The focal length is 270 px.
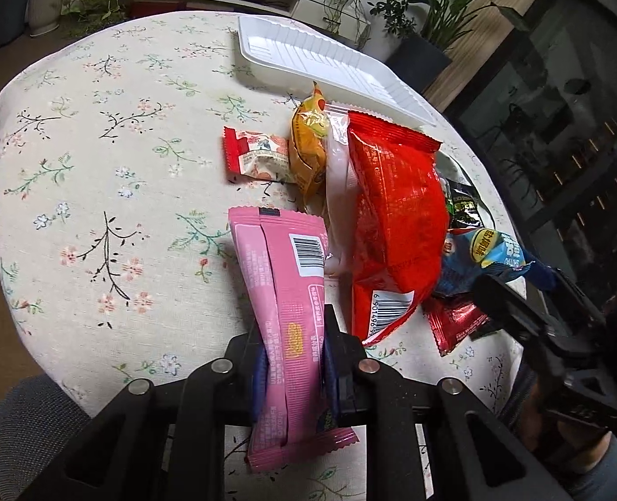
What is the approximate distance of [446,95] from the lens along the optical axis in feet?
6.82

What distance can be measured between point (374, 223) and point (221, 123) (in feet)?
0.48

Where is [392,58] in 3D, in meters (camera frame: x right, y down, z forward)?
(0.712, -1.565, 1.774)

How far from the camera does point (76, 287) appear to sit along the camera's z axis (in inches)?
3.75

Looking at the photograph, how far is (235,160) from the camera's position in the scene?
0.543ft

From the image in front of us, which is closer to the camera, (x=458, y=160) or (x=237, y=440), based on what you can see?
(x=237, y=440)

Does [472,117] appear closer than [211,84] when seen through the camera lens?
No

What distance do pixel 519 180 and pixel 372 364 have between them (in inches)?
112.93

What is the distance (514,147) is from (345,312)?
9.621 ft

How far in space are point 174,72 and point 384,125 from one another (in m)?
0.22

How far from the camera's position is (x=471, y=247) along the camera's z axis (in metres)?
0.15

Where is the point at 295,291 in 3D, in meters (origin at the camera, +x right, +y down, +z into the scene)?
(-0.005, 0.016, 0.109)

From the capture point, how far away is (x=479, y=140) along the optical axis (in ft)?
7.49

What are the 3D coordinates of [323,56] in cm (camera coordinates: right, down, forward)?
(2.9, -31.9, 36.8)

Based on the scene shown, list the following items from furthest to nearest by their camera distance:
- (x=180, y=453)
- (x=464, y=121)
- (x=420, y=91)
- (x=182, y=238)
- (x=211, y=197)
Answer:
(x=464, y=121)
(x=420, y=91)
(x=211, y=197)
(x=182, y=238)
(x=180, y=453)

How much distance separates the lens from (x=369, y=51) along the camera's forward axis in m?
1.67

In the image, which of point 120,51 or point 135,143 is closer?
point 135,143

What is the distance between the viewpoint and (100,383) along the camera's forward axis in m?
0.08

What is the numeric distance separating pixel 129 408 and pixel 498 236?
19.5cm

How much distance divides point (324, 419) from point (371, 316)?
0.207 ft

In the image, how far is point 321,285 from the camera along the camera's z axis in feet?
0.38

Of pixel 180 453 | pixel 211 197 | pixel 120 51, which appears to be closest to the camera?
pixel 180 453

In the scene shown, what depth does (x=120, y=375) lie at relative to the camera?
89 mm
